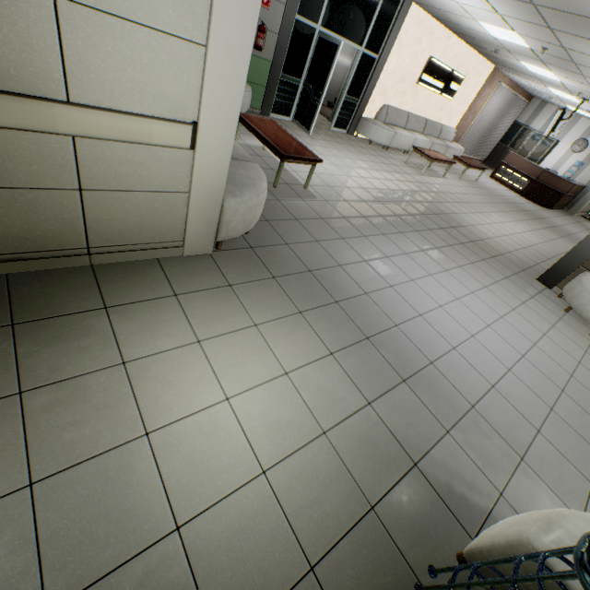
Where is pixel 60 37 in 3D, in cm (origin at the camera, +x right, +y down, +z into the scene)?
(-116, -128, 146)

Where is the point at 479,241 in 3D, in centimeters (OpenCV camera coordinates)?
(394, -115, 629)

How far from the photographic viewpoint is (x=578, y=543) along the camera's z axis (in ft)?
3.43

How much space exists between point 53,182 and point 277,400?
2.04m

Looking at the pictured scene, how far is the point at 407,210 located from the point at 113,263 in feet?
17.9

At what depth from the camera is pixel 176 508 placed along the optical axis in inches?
58.7

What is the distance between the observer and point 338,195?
5348mm

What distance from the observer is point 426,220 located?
6039 millimetres

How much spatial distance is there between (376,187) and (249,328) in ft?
17.3

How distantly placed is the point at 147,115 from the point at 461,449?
10.8 feet

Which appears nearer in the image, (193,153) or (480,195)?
(193,153)

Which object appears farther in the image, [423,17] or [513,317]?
[423,17]

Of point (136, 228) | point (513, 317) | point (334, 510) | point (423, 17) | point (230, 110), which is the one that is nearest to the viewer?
point (334, 510)

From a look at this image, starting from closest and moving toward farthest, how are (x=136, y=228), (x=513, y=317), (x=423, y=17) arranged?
1. (x=136, y=228)
2. (x=513, y=317)
3. (x=423, y=17)

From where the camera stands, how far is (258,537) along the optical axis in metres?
1.52

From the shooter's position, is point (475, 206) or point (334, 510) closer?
point (334, 510)

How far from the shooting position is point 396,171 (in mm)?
8156

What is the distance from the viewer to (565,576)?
1.04 m

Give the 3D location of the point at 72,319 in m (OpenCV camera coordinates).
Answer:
(-1.51, 0.17, 2.00)

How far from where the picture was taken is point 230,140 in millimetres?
2275

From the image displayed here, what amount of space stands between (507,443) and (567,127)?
17697 mm

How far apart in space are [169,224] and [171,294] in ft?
2.00

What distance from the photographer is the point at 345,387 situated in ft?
7.79
